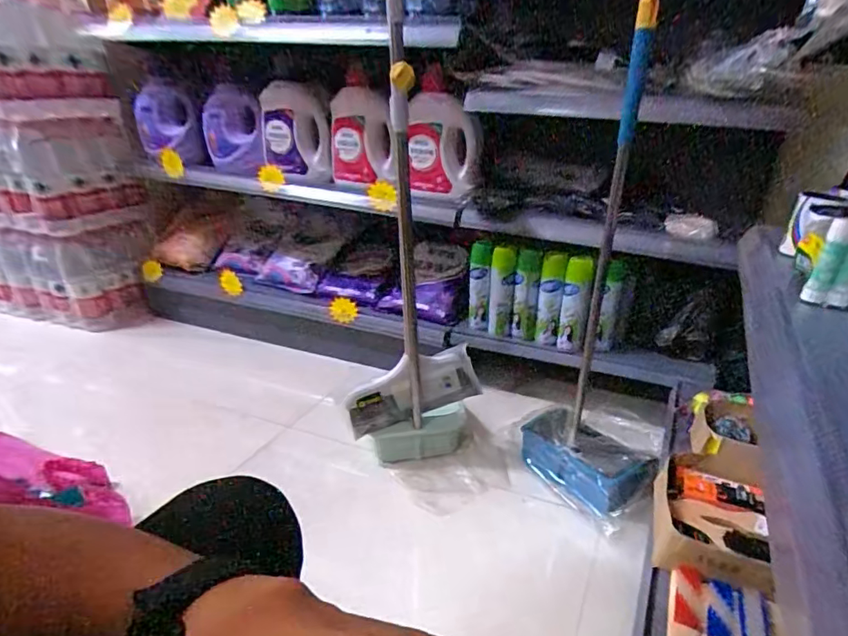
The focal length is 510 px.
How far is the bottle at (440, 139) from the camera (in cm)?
124.2
